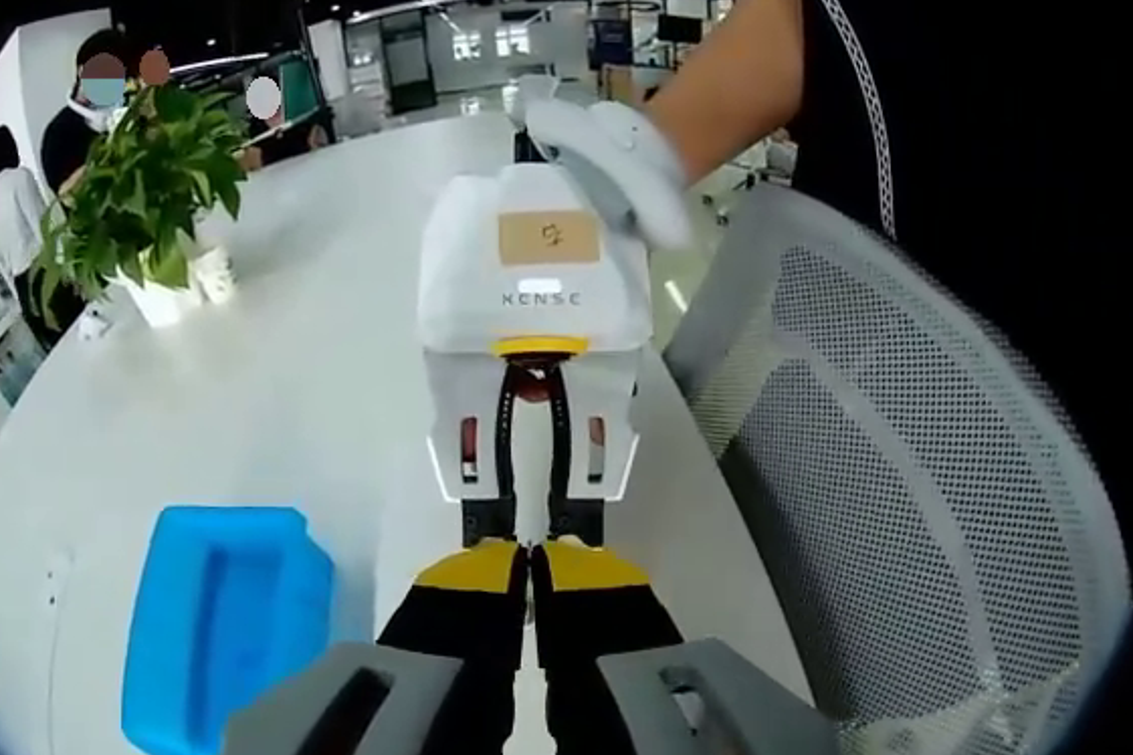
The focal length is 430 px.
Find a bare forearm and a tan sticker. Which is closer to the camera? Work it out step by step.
Bare forearm: at (736, 91), depth ≈ 20.3 cm
Tan sticker: at (534, 237), depth ≈ 14.0 cm
Depths: 14.0 < 20.3
Closer: tan sticker
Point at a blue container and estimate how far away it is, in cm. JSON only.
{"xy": [239, 582], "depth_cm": 19.9}
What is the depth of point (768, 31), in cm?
18.3
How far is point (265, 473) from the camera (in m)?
0.27
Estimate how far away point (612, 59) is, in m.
4.45
